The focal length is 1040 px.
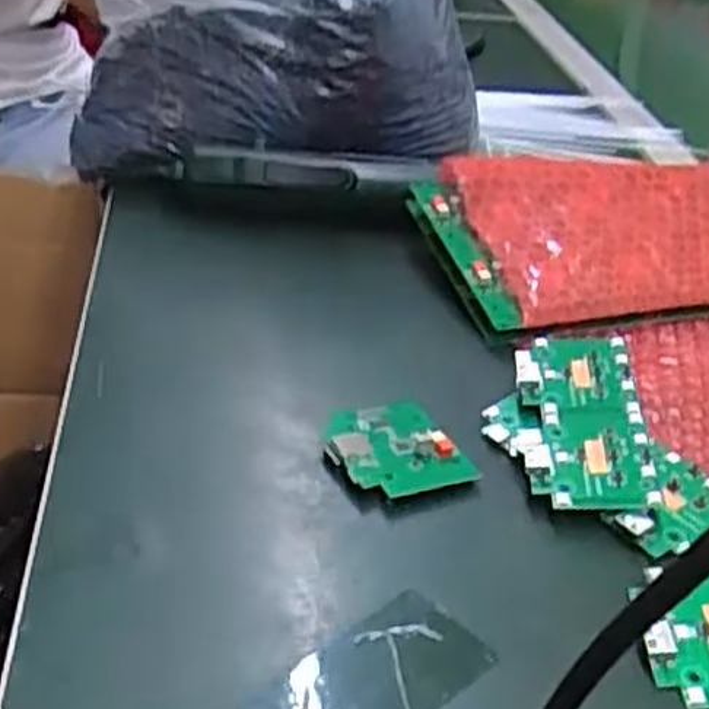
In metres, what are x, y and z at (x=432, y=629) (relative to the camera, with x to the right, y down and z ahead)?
(0.027, 0.097, 0.363)

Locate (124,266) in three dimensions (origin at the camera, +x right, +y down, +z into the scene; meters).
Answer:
(-0.131, -0.050, 0.600)

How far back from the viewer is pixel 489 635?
0.369 metres

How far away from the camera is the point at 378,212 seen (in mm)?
631

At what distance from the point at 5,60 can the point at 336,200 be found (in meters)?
0.614

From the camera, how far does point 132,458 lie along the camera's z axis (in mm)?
432

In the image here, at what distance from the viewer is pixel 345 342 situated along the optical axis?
53.7 centimetres

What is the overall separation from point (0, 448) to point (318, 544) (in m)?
0.702

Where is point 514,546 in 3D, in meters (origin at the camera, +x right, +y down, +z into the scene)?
(0.063, 0.075, 0.405)

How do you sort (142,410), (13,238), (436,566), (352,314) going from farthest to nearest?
(13,238) > (352,314) > (142,410) > (436,566)

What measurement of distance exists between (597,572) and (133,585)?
171mm

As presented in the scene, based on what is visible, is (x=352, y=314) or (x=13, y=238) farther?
(x=13, y=238)

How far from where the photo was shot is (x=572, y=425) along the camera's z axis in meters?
0.451

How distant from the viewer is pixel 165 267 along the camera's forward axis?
0.596m

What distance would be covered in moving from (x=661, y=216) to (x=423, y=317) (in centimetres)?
16.4

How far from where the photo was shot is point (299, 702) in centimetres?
33.2

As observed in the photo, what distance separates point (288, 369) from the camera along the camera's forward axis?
1.692ft

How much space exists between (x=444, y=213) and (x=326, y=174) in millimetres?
81

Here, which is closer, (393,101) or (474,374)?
(474,374)

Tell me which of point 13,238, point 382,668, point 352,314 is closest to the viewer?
point 382,668

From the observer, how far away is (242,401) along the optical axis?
479 mm

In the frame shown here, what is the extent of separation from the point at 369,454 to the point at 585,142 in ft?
1.536

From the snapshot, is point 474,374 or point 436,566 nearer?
point 436,566
